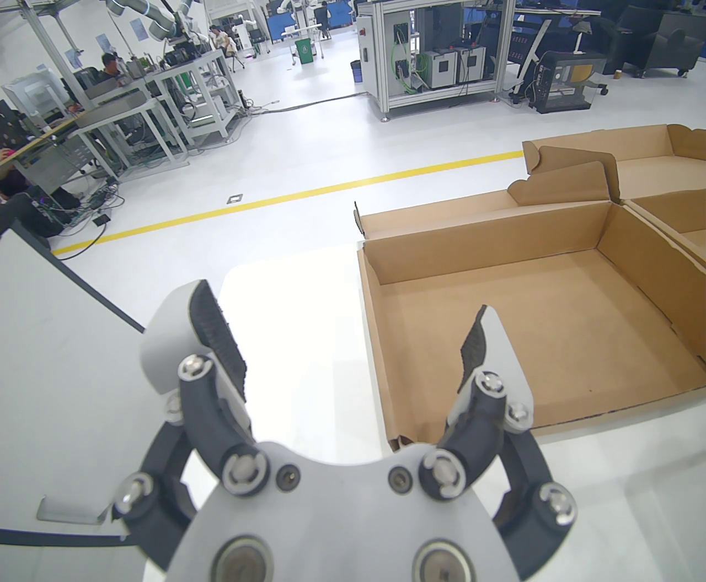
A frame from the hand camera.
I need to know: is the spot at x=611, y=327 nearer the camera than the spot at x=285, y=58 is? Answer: yep
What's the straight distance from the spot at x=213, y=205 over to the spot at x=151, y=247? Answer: 0.57 m
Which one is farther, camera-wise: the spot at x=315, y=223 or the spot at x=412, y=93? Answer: the spot at x=412, y=93
